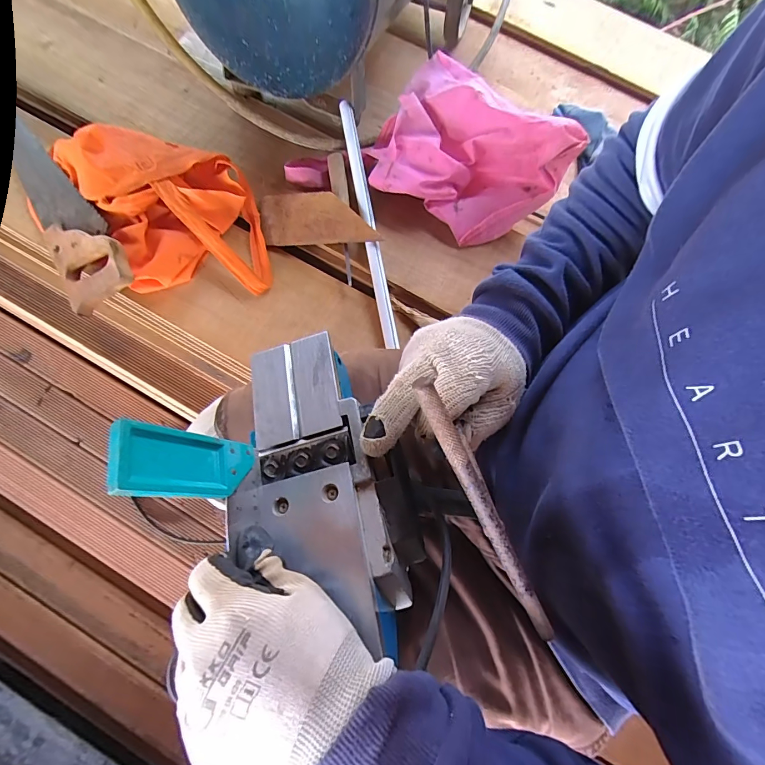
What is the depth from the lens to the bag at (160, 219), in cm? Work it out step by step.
Edge pixels: (53, 144), (269, 287)
Physical span across the view ≈ 37.7 cm
Apparent span = √((269 - 53)² + (287 - 144)²) = 259 px
Focal length ≈ 390 px
Distance from the camera = focal length × physical span / apparent span = 390 × 37.7 / 259 = 56.8 cm
